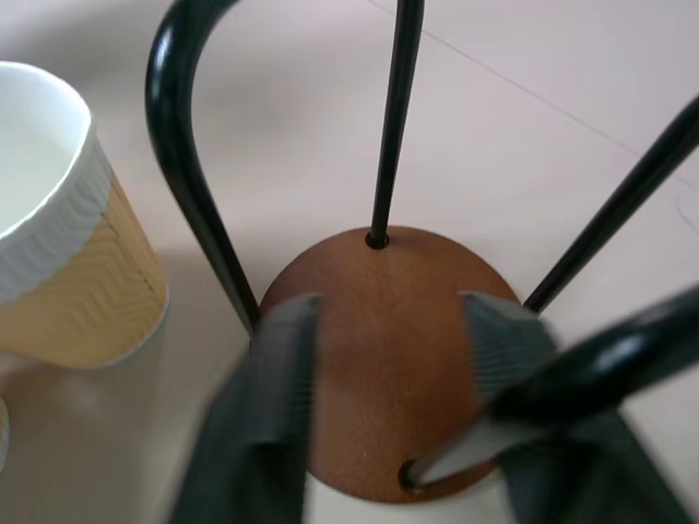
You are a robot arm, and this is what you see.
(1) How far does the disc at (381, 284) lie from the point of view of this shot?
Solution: 0.173 meters.
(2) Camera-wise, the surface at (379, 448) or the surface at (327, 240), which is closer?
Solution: The surface at (379, 448).
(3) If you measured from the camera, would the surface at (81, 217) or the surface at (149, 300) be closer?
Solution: The surface at (81, 217).
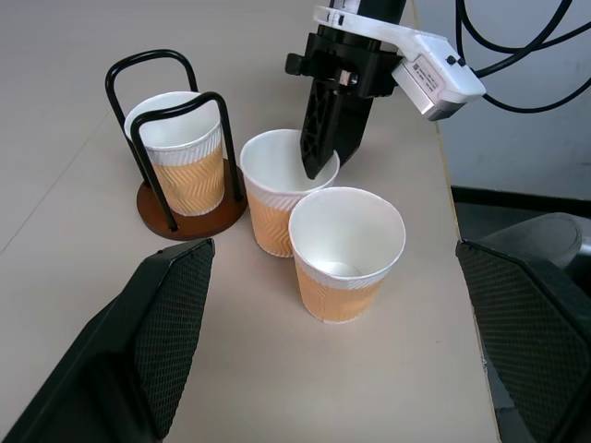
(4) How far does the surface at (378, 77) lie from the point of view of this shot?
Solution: 0.225 meters.
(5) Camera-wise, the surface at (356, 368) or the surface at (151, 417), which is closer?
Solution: The surface at (151, 417).
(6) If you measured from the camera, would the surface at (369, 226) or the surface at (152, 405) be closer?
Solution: The surface at (152, 405).
